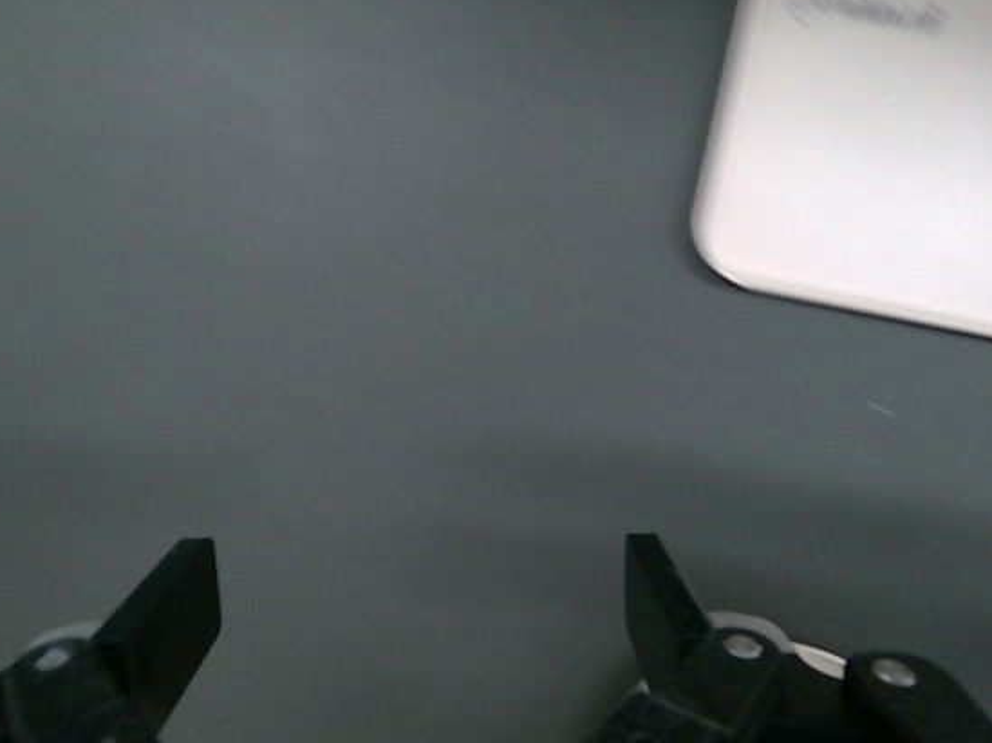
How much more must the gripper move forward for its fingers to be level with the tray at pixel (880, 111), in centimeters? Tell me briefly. 26.4 cm forward.
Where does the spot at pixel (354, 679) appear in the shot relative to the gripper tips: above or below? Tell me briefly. In the shot, the spot at pixel (354, 679) is below the gripper tips.
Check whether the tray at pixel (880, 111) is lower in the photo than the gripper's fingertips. No.
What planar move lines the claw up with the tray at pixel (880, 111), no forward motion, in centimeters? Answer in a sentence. Shift it 25.5 cm right and 16.2 cm up.
